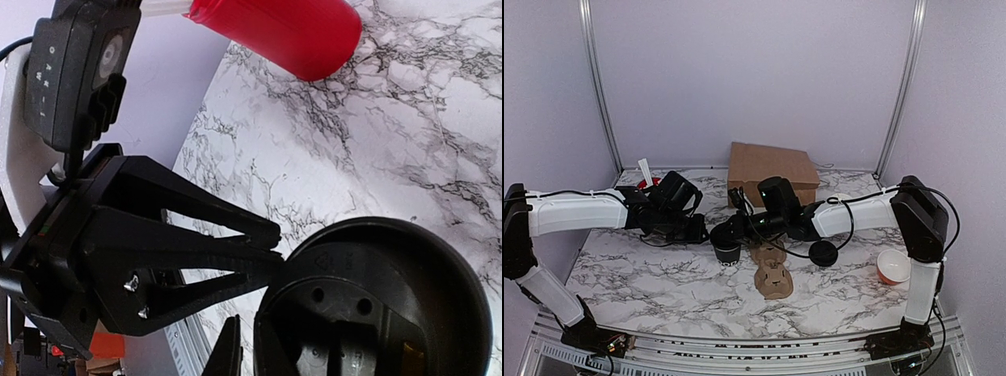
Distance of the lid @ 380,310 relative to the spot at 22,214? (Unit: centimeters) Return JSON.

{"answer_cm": 12.2}

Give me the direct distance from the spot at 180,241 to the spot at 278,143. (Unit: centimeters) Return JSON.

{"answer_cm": 22.9}

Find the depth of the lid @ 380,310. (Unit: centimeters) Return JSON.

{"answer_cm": 6.4}

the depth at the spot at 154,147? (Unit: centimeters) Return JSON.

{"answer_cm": 58.4}

